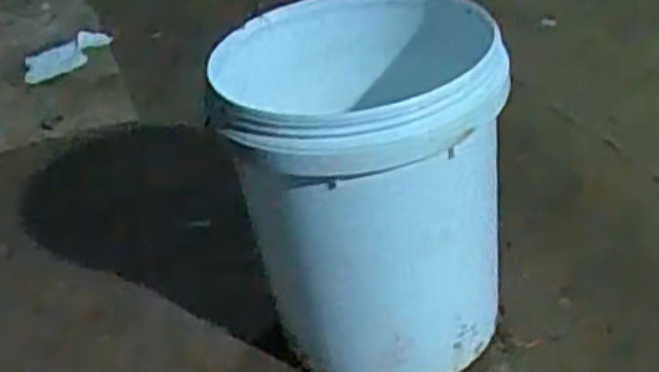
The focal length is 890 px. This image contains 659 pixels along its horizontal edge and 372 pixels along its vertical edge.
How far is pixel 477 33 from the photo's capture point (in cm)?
104.8

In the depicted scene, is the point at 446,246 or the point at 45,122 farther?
the point at 45,122

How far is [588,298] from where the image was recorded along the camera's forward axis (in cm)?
104.3

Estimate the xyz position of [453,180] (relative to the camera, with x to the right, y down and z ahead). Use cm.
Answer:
(12.0, -0.6, 85.9)

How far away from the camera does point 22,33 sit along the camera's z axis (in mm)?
1787

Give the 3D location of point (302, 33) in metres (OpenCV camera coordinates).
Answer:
(-0.031, -0.175, 1.018)

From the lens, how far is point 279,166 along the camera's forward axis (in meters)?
0.83

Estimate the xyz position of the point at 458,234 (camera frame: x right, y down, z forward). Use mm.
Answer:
(131, 50, 902)

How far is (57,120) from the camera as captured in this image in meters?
1.46

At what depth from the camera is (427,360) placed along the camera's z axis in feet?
3.21

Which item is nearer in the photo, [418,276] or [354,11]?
[418,276]

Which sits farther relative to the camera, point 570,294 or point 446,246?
point 570,294

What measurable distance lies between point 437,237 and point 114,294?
455 mm

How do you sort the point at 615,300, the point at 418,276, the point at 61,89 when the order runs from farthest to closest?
the point at 61,89 → the point at 615,300 → the point at 418,276

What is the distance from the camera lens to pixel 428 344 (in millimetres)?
970

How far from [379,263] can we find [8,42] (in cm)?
118.3

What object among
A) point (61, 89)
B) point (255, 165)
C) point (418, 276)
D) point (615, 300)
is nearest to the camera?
point (255, 165)

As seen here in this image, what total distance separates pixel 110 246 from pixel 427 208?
478mm

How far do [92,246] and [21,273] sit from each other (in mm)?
121

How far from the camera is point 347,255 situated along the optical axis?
0.92 m

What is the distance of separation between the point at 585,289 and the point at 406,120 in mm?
386

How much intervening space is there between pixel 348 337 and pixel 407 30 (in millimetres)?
367

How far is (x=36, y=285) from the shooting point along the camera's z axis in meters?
1.18
